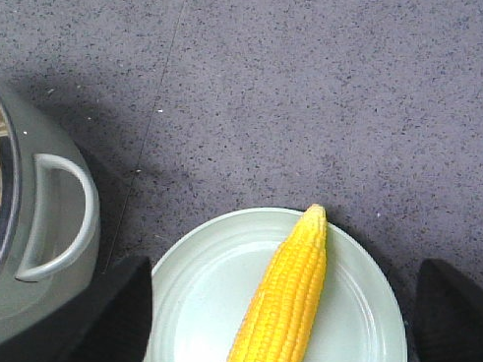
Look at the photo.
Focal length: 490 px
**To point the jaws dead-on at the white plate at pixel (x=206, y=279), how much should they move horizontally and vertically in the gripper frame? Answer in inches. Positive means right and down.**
(-2.4, 5.6)

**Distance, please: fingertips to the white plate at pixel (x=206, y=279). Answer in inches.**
10.5

